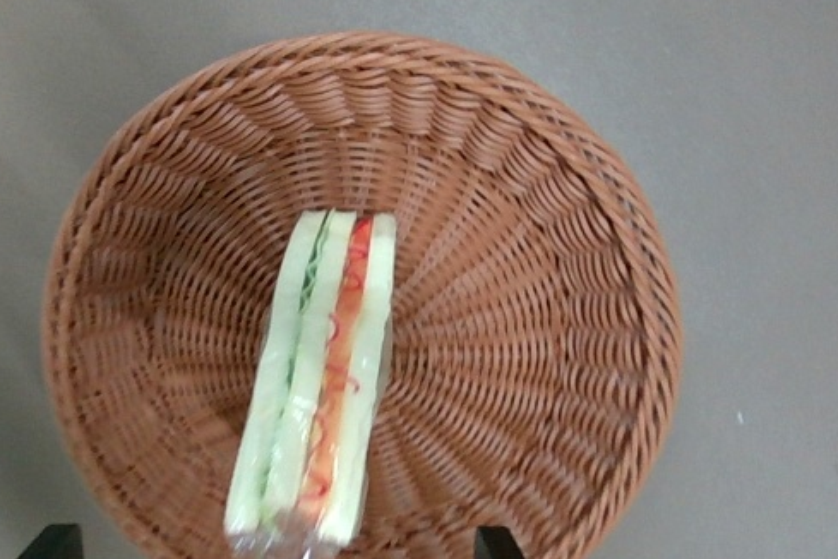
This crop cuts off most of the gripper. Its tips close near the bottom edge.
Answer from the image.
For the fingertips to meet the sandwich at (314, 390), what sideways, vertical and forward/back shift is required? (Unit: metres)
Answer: 0.005 m to the right, 0.008 m up, 0.107 m forward.
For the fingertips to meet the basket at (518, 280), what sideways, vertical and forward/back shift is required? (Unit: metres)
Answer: 0.105 m to the right, 0.045 m up, 0.175 m forward.
